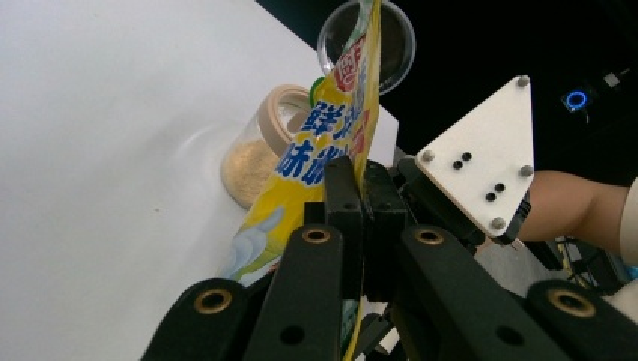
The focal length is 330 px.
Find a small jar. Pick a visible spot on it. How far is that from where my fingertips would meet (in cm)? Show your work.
Where the fingertips would meet: pixel (348, 186), depth ≈ 11.2 cm
Small jar: pixel (258, 148), depth ≈ 25.7 cm
Forward = object depth - fingertip depth = 25.7 - 11.2 = 14.5 cm
Right of the fingertips ≈ -5.8 cm
Down from the fingertips ≈ -2.8 cm
Distance = √(forward² + right² + down²) = √(14.5² + (-5.8)² + (-2.8)²) = 15.9 cm
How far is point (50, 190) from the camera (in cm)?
21.7
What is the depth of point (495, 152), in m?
0.16
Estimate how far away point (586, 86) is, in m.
1.01
